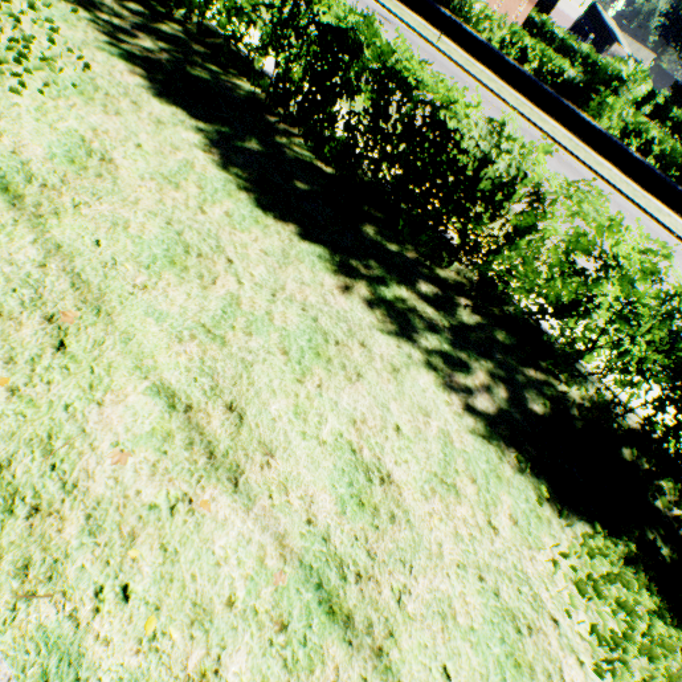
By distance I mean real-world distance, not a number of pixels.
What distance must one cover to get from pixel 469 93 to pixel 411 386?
13.4 metres

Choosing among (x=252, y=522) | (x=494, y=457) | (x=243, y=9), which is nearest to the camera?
(x=252, y=522)

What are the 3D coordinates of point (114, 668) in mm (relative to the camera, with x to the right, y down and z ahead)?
(-1076, 1545, 2095)

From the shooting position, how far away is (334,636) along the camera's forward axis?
8.48 feet

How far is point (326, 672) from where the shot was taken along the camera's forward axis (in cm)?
246

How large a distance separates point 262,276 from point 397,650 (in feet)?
10.2

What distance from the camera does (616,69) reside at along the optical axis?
1712 cm

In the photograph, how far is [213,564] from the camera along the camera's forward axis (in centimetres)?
252

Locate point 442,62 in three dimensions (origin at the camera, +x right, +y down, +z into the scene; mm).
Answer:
(3718, -10203, 14994)

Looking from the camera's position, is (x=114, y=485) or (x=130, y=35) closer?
(x=114, y=485)

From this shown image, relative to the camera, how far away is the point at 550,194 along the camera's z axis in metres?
4.34

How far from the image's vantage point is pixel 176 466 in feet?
9.01

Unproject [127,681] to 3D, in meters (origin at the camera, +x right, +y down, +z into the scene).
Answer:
(-1.01, 1.60, 2.09)

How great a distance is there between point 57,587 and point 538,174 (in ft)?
19.4

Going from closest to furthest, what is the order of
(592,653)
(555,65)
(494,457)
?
(592,653) → (494,457) → (555,65)

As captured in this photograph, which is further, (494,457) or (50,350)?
(494,457)

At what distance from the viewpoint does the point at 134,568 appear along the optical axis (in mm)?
2348

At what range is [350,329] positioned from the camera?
4233mm

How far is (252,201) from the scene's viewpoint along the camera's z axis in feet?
15.7

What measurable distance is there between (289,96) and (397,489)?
17.2 ft

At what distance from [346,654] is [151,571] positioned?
1217mm

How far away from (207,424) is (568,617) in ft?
10.2
